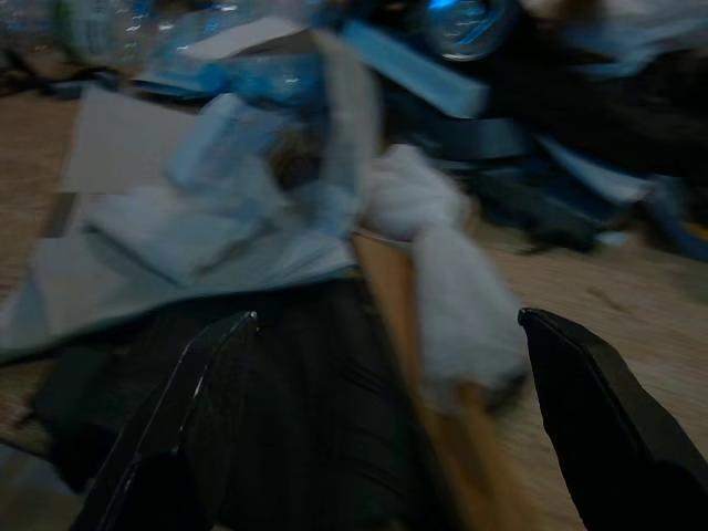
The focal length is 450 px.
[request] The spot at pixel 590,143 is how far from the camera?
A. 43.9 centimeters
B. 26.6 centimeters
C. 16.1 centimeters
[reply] B. 26.6 centimeters
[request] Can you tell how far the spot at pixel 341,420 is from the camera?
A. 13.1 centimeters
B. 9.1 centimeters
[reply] A. 13.1 centimeters
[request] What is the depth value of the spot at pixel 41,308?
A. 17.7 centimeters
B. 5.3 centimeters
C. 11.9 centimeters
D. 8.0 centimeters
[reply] A. 17.7 centimeters
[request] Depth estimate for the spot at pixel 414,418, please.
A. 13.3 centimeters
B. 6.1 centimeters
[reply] A. 13.3 centimeters
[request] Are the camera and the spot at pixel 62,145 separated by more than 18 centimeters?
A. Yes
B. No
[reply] A. Yes
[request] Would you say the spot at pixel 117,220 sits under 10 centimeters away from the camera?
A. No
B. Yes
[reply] A. No
